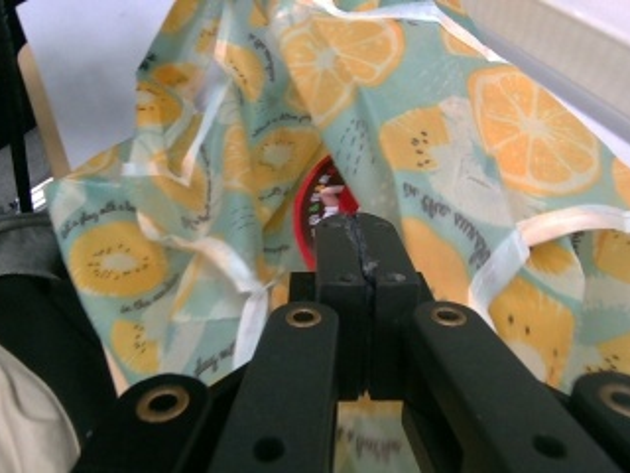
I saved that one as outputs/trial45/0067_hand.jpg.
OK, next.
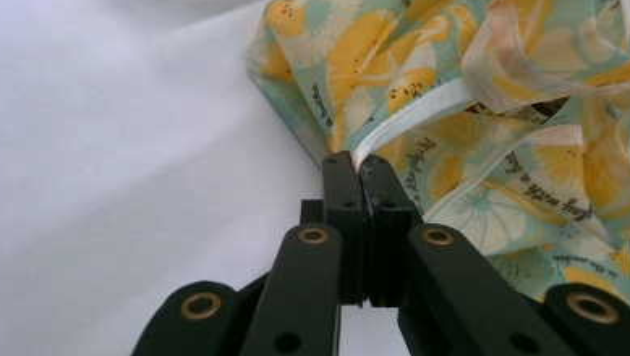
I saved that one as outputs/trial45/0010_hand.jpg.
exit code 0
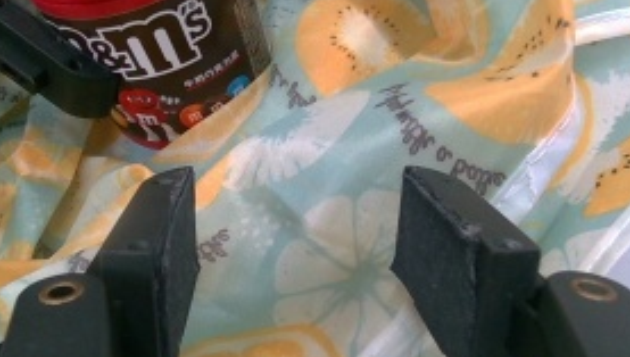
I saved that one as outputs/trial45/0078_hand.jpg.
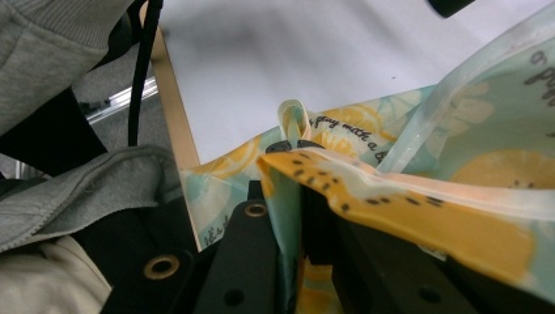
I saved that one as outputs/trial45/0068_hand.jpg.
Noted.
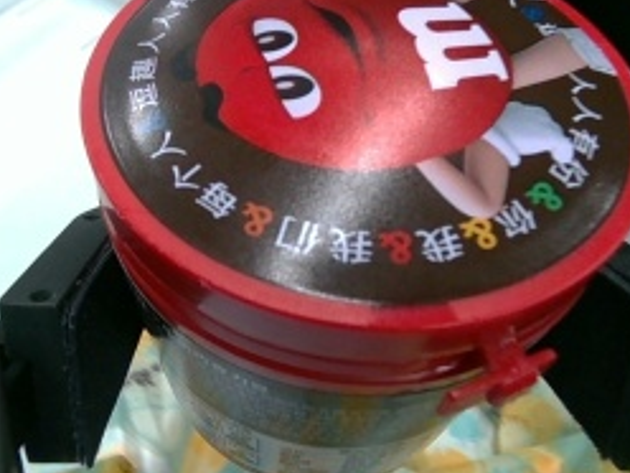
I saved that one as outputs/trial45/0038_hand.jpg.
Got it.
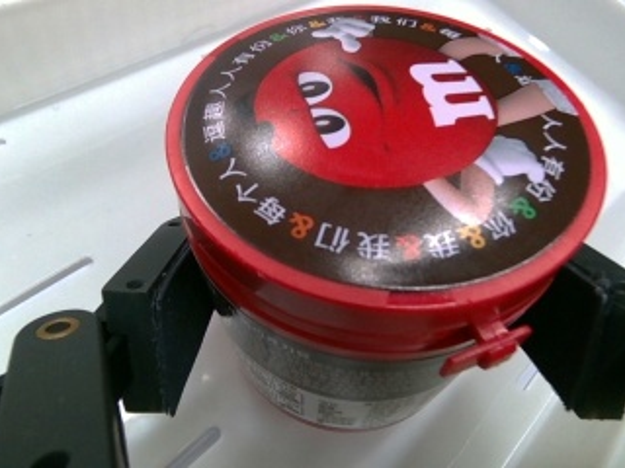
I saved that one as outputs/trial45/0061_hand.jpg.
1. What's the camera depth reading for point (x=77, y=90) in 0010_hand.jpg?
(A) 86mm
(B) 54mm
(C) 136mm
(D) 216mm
(C) 136mm
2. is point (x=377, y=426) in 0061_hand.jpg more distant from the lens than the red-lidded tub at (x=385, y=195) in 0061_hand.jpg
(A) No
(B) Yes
(B) Yes
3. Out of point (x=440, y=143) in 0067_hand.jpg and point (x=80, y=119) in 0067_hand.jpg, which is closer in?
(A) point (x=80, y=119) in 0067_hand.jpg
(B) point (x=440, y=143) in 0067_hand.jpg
(B) point (x=440, y=143) in 0067_hand.jpg
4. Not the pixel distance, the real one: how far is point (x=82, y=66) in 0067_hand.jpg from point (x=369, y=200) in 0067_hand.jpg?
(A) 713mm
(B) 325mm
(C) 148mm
(B) 325mm
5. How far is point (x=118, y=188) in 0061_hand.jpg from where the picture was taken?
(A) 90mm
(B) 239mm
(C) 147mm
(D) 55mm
(C) 147mm
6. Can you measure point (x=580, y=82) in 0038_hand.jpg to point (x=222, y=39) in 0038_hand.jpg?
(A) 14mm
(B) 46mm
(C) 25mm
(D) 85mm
(B) 46mm
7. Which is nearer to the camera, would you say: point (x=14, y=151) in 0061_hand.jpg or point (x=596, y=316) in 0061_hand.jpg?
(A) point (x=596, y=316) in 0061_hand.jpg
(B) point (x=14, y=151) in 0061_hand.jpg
(A) point (x=596, y=316) in 0061_hand.jpg
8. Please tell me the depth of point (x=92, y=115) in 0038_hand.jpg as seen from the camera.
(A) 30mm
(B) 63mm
(B) 63mm
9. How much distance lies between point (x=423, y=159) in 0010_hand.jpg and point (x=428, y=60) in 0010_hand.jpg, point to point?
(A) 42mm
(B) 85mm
(A) 42mm
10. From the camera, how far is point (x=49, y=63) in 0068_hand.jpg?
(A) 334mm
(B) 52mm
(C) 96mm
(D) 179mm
(D) 179mm
